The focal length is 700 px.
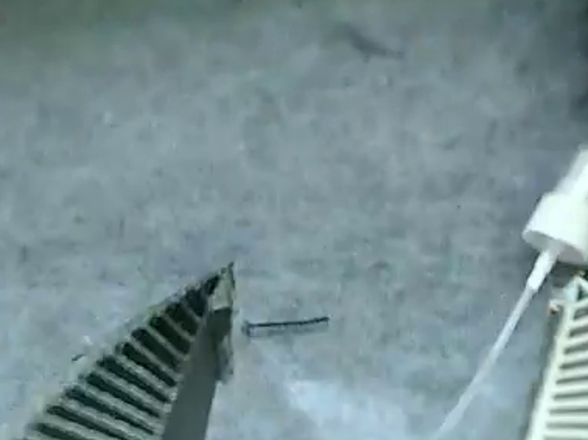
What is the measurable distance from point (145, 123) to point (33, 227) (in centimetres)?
7.1

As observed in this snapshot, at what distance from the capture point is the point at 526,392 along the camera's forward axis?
0.250 meters

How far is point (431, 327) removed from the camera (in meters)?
0.264

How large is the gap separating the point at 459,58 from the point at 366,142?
5.1cm

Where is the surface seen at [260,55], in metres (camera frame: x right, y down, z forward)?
(-0.015, -0.075, 0.314)

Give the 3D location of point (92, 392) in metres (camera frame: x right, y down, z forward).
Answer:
(-0.028, 0.024, 0.098)

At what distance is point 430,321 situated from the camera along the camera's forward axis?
26.5 centimetres

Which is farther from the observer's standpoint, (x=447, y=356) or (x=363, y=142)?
(x=363, y=142)

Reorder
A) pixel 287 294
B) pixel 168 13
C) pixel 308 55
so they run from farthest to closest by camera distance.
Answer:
1. pixel 168 13
2. pixel 308 55
3. pixel 287 294

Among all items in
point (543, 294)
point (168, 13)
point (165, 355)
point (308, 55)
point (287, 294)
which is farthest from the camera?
point (168, 13)

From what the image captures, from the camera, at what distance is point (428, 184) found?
0.279 metres

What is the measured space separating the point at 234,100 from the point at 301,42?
3.9cm

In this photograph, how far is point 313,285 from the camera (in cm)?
28.0

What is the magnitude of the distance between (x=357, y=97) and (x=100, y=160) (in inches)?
4.81

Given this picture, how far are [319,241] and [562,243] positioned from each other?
0.294 feet

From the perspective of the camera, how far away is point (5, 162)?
0.336 m

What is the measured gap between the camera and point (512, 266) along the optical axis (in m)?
0.263

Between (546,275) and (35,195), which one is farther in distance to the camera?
(35,195)

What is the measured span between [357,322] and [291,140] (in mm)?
82

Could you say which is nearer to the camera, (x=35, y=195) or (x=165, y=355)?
(x=165, y=355)

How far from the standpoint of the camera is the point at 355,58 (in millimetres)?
302

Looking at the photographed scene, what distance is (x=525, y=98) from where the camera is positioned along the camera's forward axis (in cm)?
27.8

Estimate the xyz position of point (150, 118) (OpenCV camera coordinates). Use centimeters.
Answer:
(-6.7, -4.7, 32.1)
